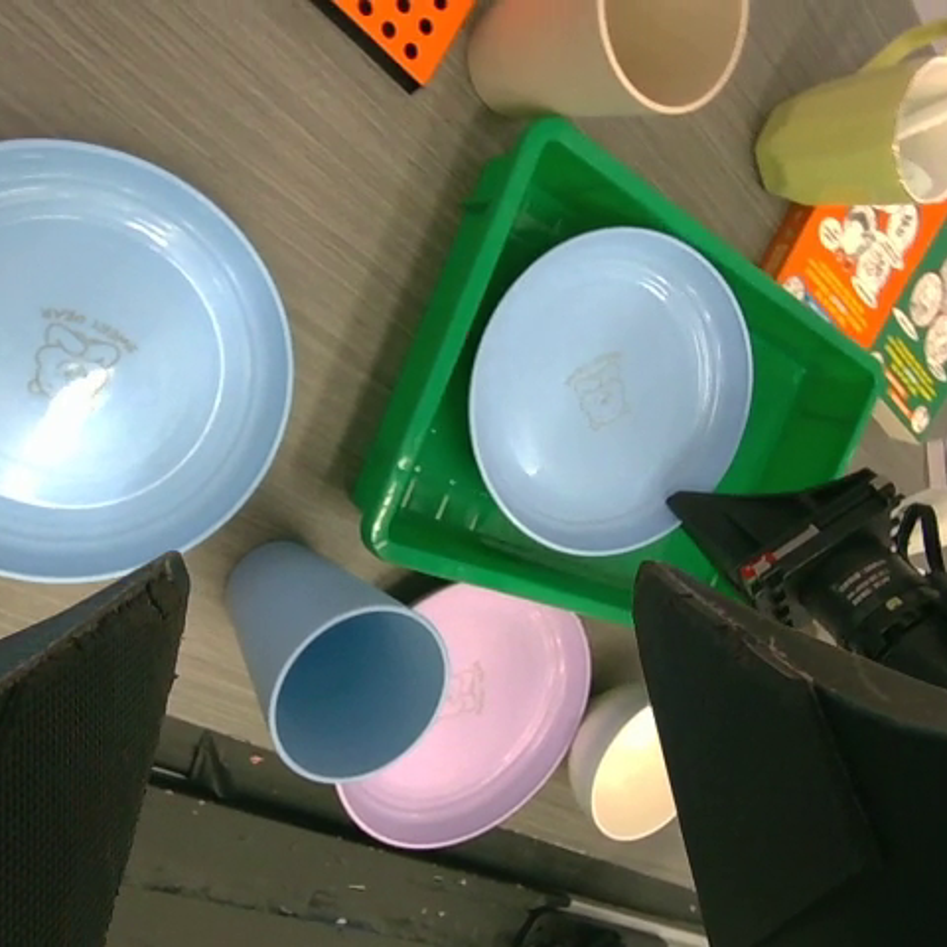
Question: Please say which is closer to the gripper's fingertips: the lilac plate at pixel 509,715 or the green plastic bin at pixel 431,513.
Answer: the green plastic bin

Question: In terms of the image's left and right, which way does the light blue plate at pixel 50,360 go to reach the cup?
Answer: right

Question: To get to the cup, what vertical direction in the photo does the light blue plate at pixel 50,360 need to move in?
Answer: down

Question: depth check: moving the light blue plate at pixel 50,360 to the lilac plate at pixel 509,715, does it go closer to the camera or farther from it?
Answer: farther

